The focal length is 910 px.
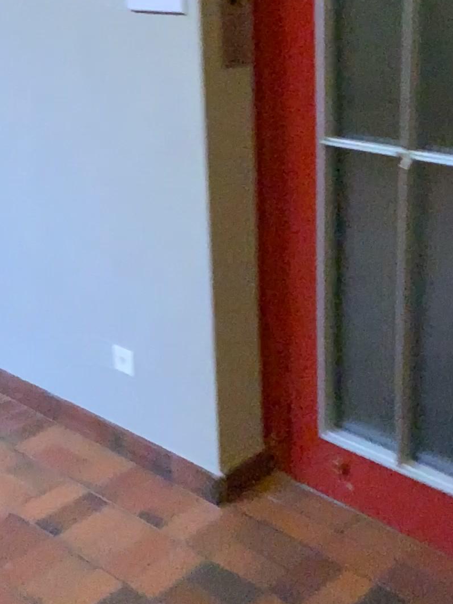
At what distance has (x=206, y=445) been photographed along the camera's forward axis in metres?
2.73

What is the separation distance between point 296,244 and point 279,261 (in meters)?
0.12

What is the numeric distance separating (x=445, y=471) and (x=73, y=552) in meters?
1.02

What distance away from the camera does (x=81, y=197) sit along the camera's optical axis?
279 centimetres

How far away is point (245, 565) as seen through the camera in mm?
2458

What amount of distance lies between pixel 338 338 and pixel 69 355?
929mm

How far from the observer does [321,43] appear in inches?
90.6

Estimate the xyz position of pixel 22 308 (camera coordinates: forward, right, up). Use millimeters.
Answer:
(3222, -704, -19)

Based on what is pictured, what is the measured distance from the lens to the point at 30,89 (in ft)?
9.19

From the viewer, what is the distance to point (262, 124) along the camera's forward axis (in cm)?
249

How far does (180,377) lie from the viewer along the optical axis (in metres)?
2.71

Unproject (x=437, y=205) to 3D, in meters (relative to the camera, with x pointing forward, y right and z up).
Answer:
(4.01, 0.94, 0.43)

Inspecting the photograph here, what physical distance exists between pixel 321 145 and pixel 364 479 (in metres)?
0.96

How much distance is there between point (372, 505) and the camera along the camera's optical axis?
2.60 metres

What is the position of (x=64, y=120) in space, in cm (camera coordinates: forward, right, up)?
(273, -48, 54)

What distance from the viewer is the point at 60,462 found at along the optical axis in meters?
2.97
